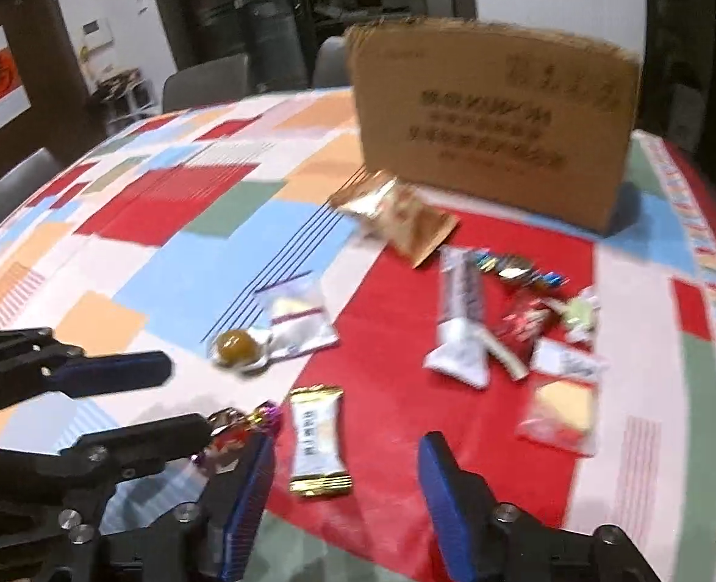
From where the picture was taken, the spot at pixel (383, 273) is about 26.2 cm away.
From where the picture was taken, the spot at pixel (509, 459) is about 15.7 cm away.
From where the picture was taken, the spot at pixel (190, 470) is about 17.2 cm away.
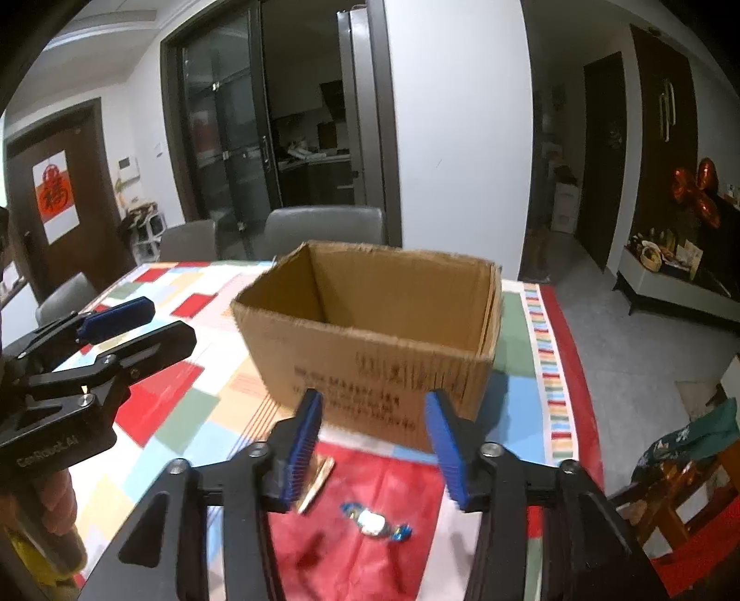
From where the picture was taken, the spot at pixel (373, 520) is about 20.3 cm away.
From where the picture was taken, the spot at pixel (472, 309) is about 31.0 cm away.
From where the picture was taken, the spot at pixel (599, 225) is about 203.7 cm away.
